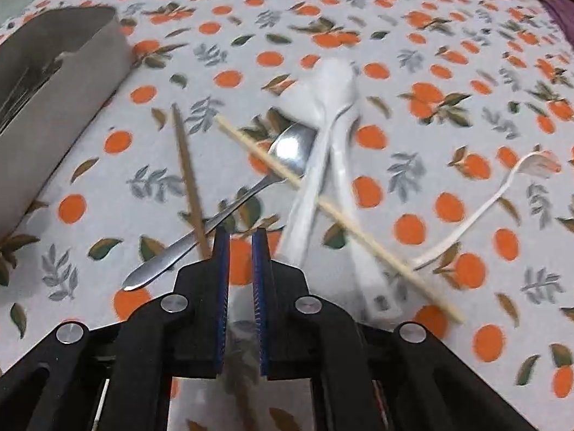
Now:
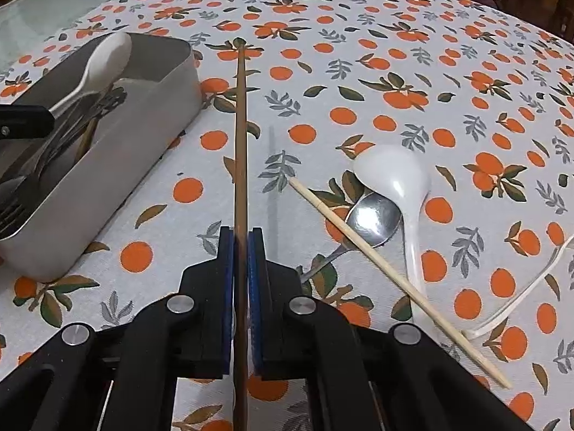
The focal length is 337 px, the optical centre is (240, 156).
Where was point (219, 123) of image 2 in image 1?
[149, 79]
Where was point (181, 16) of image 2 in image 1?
out of view
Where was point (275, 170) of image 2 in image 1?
[200, 114]
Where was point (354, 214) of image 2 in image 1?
[277, 146]
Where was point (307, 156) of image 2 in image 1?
[231, 99]
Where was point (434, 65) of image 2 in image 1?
[368, 8]
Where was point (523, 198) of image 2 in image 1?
[467, 124]
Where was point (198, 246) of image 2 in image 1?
[127, 191]
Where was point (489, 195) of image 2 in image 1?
[427, 122]
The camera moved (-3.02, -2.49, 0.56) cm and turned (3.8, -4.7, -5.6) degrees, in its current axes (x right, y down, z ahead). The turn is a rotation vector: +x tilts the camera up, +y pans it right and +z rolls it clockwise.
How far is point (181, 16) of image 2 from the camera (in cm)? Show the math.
In image 1: out of view, so can't triangulate
Depth ≈ 42.3 cm
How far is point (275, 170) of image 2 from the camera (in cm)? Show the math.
In image 1: (200, 114)
Lens distortion: small
Corrected for the turn = (200, 114) rotated by (-3.8, 4.7, 5.6) degrees = (231, 134)
Disparity in x = 231 - 275 = -44 px
Pixels from centre = 231 - 240 = -9 px
Depth = (focal length * move right - pixels from centre * move ahead) / disparity = (337 * (-3.02) - (-9) * 0.56) / (-44) = (-1017.74 - (-5.04)) / (-44) = -1012.7 / (-44) = 23.0 cm
